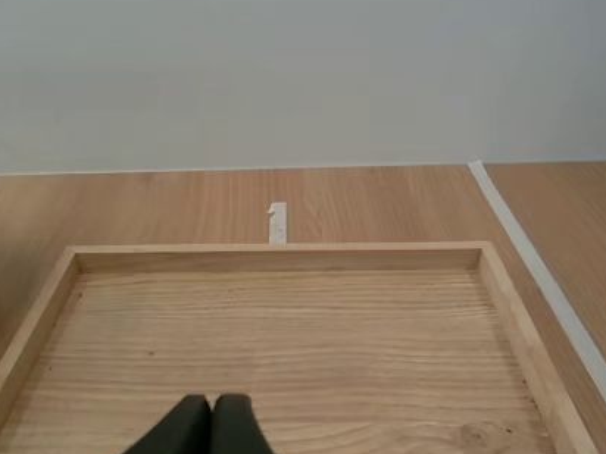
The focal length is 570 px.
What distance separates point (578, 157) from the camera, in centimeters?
48.8 centimeters
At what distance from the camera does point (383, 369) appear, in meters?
0.279 meters
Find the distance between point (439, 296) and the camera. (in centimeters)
32.6 centimeters
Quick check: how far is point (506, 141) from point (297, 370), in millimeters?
298 millimeters
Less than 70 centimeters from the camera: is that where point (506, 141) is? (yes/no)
yes
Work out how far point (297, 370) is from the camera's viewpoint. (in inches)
10.9 inches
